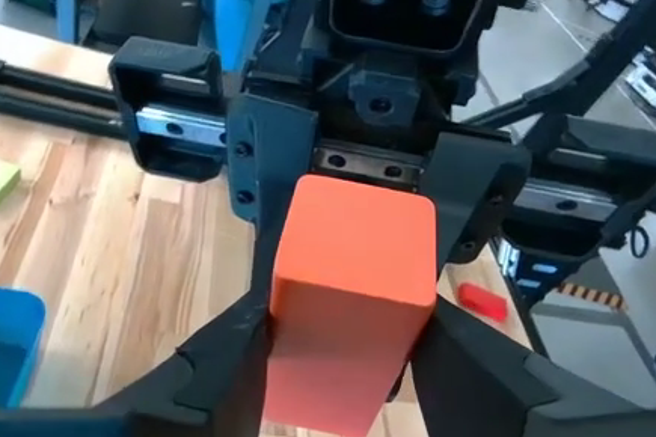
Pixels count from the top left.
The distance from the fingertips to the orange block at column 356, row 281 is one inch.
